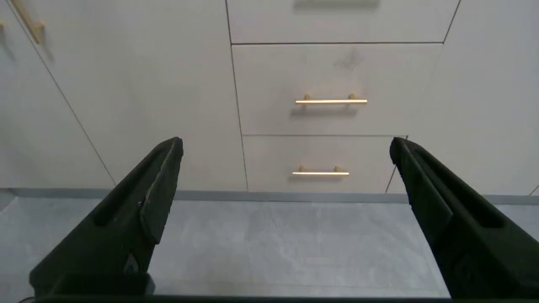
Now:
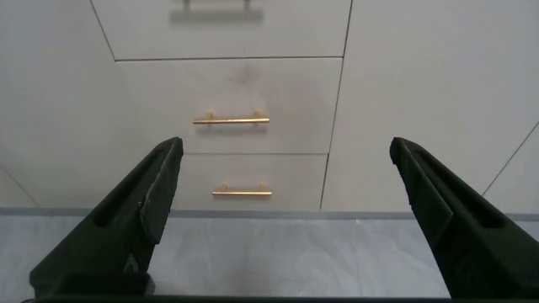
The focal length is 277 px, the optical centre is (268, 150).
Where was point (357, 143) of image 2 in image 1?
[435, 126]
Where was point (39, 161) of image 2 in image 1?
[126, 141]
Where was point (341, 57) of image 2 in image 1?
[441, 43]
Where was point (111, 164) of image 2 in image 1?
[196, 145]
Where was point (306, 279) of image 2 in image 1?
[375, 256]
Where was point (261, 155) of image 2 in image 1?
[343, 137]
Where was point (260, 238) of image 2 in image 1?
[326, 220]
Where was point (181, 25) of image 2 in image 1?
[304, 11]
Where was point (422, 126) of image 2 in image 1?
[498, 111]
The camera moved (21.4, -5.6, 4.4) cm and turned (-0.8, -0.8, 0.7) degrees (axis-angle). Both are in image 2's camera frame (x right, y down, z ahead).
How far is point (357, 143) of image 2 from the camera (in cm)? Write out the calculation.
In image 1: (435, 126)
Lens distortion: small
Without the rotation = (435, 126) rotated by (0.8, 0.8, -0.7) degrees = (440, 120)
Parallax in x = 440 - 357 = 83 px
Pixels from centre = 440 - 268 = 172 px
Depth = (focal length * move right - pixels from centre * move ahead) / parallax = (277 * 21.4 - 172 * 4.4) / 83 = (5927.8 - 756.8) / 83 = 5171 / 83 = 62.3 cm
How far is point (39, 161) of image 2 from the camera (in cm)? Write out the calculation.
In image 1: (126, 141)
Lens distortion: small
Without the rotation = (126, 141) rotated by (0.8, 0.8, -0.7) degrees = (131, 139)
Parallax in x = 131 - 39 = 92 px
Pixels from centre = 131 - 268 = -137 px
Depth = (focal length * move right - pixels from centre * move ahead) / parallax = (277 * 21.4 - (-137) * 4.4) / 92 = (5927.8 - (-602.8)) / 92 = 6530.6 / 92 = 71.0 cm
